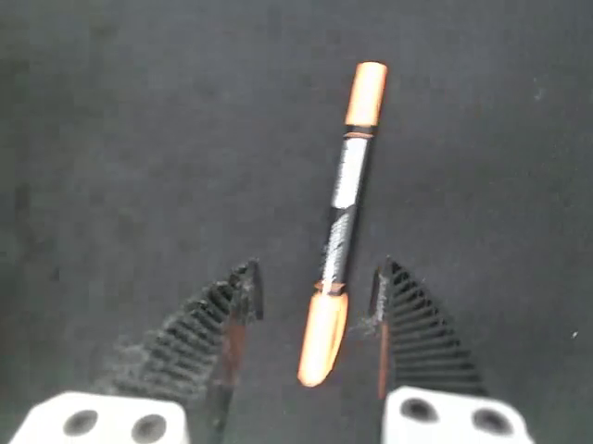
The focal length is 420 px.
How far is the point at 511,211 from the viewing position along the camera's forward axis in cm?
18.8

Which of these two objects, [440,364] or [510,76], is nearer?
[440,364]

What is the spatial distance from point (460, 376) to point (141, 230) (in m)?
0.144

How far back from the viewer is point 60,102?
0.174m

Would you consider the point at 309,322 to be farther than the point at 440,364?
Yes

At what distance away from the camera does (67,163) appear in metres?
0.179

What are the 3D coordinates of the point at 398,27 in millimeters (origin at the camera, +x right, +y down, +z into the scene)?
(44, -78, 172)

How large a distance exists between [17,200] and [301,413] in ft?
0.528

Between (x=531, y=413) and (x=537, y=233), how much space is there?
92 mm

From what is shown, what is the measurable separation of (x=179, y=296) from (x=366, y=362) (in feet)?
0.307

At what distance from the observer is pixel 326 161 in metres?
0.182

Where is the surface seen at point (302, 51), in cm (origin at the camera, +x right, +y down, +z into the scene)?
(0.5, -6.9, 17.3)

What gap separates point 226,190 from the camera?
0.601ft

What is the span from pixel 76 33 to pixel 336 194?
125 mm

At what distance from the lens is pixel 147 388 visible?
0.284ft

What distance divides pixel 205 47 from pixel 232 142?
0.039 meters

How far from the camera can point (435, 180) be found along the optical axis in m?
0.184

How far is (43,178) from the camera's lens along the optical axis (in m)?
0.180

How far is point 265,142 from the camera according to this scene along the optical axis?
180 mm

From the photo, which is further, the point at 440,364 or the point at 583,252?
the point at 583,252

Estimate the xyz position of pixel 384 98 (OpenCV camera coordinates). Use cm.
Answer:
(3.9, -5.1, 17.8)
